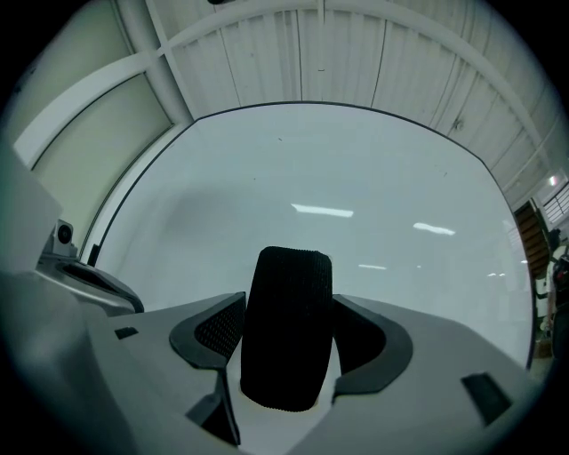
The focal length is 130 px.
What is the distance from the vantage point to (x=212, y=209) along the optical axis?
0.162m

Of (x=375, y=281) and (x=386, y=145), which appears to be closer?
(x=375, y=281)

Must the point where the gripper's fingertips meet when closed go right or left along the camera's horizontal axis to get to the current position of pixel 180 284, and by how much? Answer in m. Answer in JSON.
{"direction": "left", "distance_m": 0.110}

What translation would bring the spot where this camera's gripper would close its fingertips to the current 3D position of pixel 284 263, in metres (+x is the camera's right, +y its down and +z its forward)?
(0.006, -0.025, -0.010)

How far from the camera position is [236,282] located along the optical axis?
11.9cm

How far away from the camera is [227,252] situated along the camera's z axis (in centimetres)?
13.3

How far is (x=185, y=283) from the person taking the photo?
121 mm

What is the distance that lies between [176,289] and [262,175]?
0.586ft

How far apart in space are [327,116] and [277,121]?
113 millimetres

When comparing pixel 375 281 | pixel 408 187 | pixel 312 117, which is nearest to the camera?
pixel 375 281

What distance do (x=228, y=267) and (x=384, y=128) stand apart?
38.8 cm

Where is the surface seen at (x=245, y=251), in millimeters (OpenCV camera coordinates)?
(-41, 27, 132)

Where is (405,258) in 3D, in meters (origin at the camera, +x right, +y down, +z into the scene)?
(0.124, 0.034, 0.109)

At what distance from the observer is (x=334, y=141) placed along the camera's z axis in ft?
0.654

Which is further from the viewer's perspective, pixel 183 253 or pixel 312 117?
pixel 312 117

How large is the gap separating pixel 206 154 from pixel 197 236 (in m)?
0.188

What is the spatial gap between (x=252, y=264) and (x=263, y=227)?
0.134 ft

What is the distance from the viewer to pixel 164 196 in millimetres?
193

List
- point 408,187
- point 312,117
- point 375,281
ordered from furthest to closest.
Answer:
point 312,117 > point 408,187 > point 375,281

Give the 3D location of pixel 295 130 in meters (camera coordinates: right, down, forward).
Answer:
(0.019, -0.184, 0.227)

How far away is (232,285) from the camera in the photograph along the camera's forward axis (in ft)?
0.387

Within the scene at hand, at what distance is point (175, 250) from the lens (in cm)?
14.1

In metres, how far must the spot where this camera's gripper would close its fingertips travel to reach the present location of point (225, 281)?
0.054

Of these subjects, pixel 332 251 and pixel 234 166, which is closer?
pixel 332 251

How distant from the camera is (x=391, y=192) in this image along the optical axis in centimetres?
14.5

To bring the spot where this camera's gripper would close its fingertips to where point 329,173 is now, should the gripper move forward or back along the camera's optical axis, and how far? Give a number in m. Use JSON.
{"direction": "forward", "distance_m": 0.061}

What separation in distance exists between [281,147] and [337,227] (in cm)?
16.0
